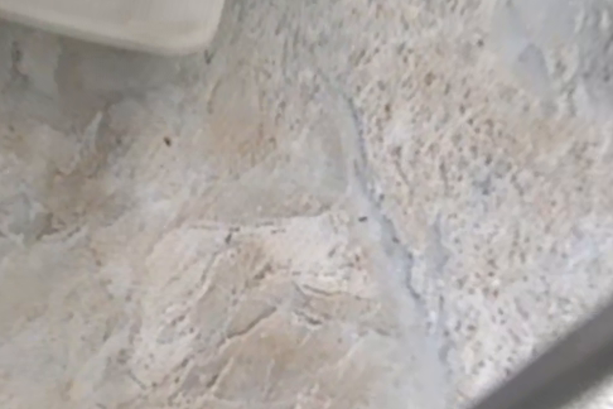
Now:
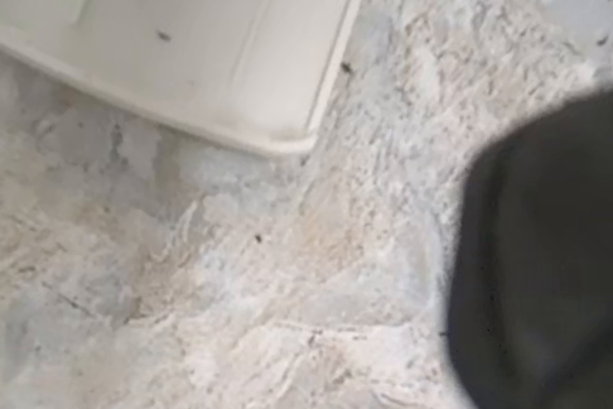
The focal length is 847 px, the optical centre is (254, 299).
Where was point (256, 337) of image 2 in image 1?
[172, 241]
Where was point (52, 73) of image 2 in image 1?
out of view
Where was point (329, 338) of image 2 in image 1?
[247, 235]
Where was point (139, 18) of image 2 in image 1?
out of view
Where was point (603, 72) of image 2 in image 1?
out of view
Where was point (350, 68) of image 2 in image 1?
out of view
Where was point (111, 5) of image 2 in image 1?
out of view
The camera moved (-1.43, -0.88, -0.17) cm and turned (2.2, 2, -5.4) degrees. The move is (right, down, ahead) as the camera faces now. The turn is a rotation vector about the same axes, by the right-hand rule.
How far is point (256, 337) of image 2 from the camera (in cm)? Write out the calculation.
Match in image 1: (172, 241)
Lens distortion: small
Corrected for the turn = (172, 241) rotated by (-2.2, -2, 5.4) degrees = (147, 265)
Shift in x = 147 - 256 = -109 px
Pixels from centre = 147 - 254 = -107 px
Depth = (focal length · move right - pixels from centre · move ahead) / shift = (847 · (-1.43) - (-107) · (-0.17)) / (-109) = (-1211.21 - 18.19) / (-109) = -1229.4 / (-109) = 11.3 cm
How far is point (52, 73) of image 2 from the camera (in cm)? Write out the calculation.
Match in image 1: out of view, so can't triangulate
Estimated depth ≈ 11.4 cm
